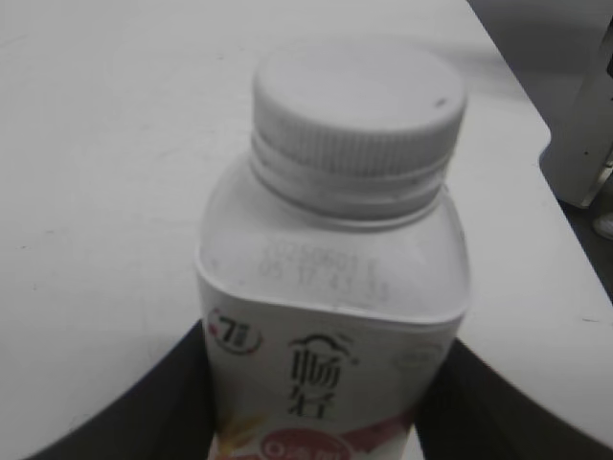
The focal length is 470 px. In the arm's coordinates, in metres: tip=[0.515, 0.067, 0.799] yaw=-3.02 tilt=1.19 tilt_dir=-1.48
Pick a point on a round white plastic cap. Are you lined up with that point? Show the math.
Round white plastic cap: pixel (355, 105)
Where the gripper would land if lowered vertically: (317, 353)
Error right in the image ≈ 0.001 m
Error up in the image ≈ 0.005 m
Image right, in the arm's axes = (cos(yaw), sin(yaw)) = (cos(-3.02), sin(-3.02)) = (-0.993, -0.121)
Image up, in the arm's axes = (-sin(yaw), cos(yaw)) = (0.121, -0.993)
Move = error right × image right + error up × image up = 0.001 × (-0.993, -0.121) + 0.005 × (0.121, -0.993) = (0.000, -0.005) m
New position = tip + move = (0.515, 0.067) + (0.000, -0.005) = (0.515, 0.062) m
Length of the move = √(0.000² + (-0.005)²) = 0.005 m
Lined up (within 0.02 m)? 0.005 < 0.02, so yes
